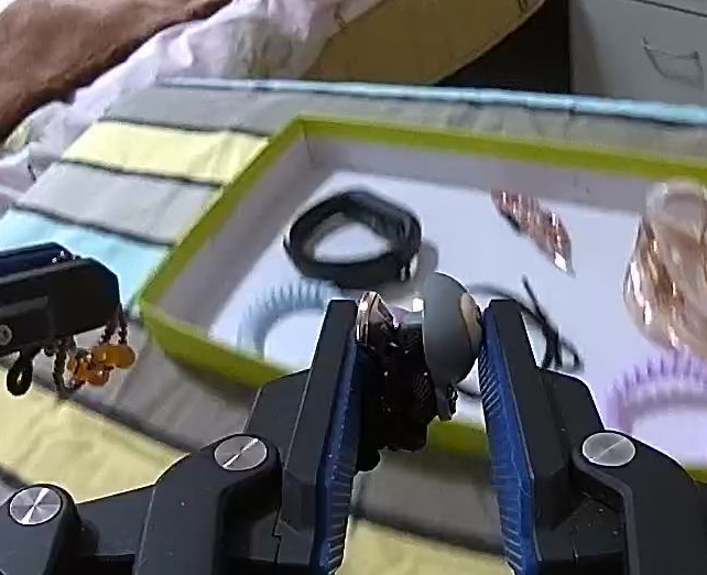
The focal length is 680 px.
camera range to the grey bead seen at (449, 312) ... 0.113 meters
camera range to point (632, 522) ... 0.069 meters
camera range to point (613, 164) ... 0.300 meters
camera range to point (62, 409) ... 0.297 meters
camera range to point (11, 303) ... 0.153 meters
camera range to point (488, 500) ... 0.233 meters
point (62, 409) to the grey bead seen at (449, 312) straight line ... 0.245 meters
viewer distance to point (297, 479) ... 0.082 meters
